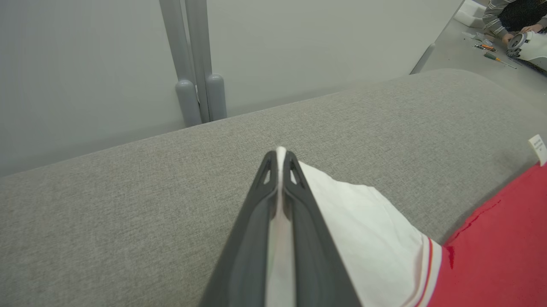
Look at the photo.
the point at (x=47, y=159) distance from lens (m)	0.420
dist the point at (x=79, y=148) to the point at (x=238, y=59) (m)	0.407
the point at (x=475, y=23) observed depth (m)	2.124
